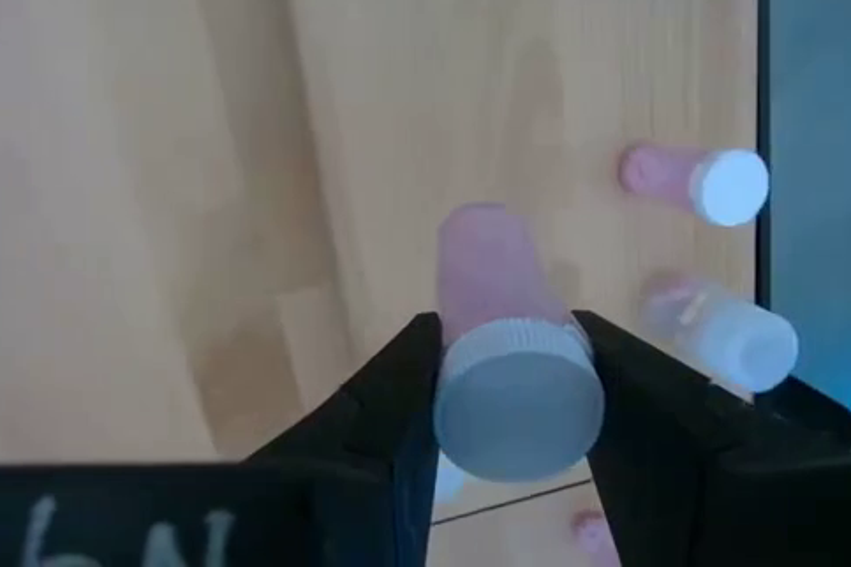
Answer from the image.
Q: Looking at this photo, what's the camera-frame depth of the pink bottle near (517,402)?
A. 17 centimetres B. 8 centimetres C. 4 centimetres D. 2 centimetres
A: B
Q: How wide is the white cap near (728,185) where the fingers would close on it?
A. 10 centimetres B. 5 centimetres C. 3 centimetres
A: C
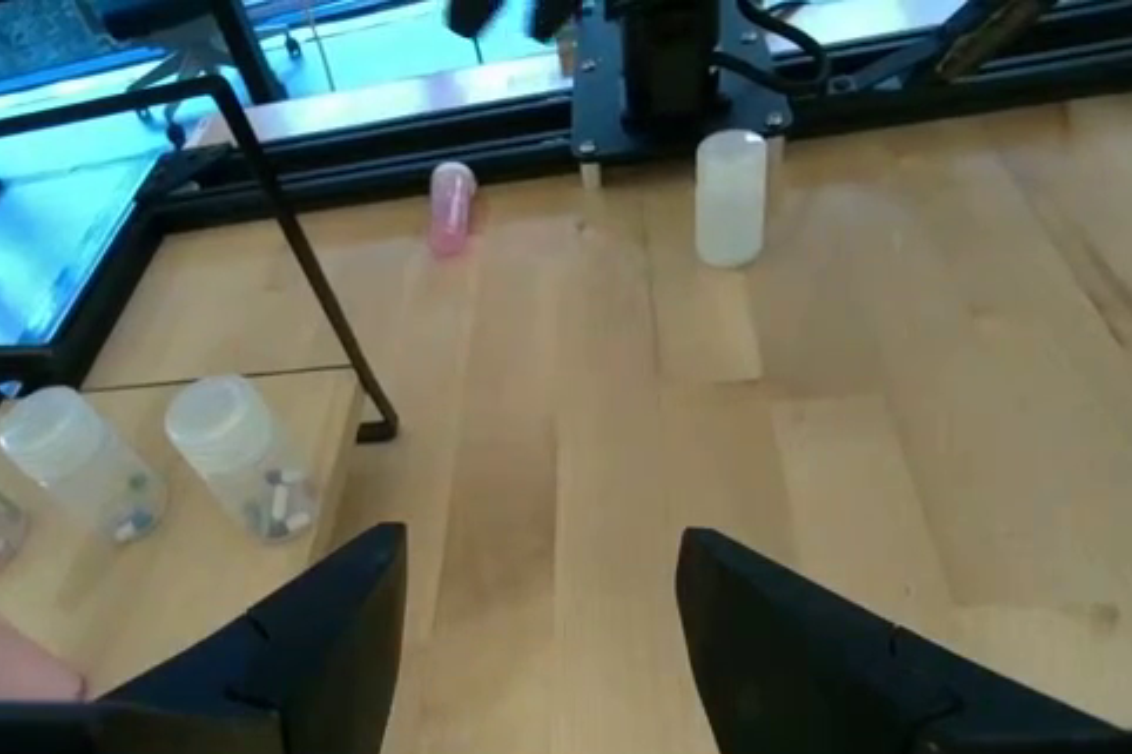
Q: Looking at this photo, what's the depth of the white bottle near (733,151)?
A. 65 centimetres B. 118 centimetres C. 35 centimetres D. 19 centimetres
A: C
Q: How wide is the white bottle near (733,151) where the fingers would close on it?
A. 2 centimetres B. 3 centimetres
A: B
